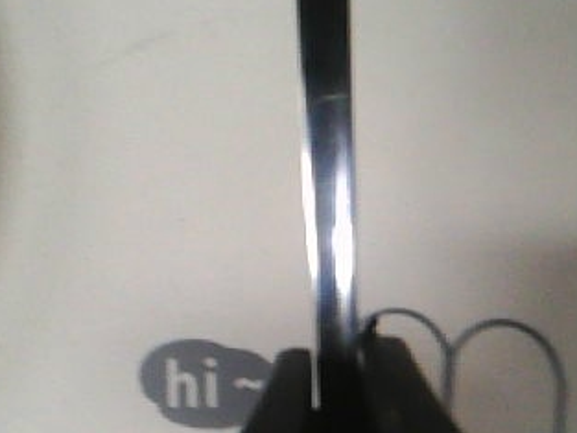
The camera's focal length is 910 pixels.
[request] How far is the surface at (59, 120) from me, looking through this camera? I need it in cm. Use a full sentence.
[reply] From the lens, the surface at (59, 120) is about 21.1 cm away.
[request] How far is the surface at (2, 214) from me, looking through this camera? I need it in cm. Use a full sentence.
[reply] From the lens, the surface at (2, 214) is about 21.2 cm away.
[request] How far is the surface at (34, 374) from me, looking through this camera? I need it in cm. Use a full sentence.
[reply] From the lens, the surface at (34, 374) is about 20.8 cm away.
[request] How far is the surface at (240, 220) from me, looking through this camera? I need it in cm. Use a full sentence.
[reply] From the lens, the surface at (240, 220) is about 20.1 cm away.
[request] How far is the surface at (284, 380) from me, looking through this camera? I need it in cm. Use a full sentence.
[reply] From the lens, the surface at (284, 380) is about 10.3 cm away.
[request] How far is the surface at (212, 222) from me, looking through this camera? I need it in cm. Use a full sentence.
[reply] From the lens, the surface at (212, 222) is about 20.2 cm away.
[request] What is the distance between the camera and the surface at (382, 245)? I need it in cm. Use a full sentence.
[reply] The surface at (382, 245) sits 19.4 cm from the camera.
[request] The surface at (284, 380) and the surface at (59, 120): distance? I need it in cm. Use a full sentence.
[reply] Taking depth into account, the surface at (284, 380) and the surface at (59, 120) are 12.7 cm apart.
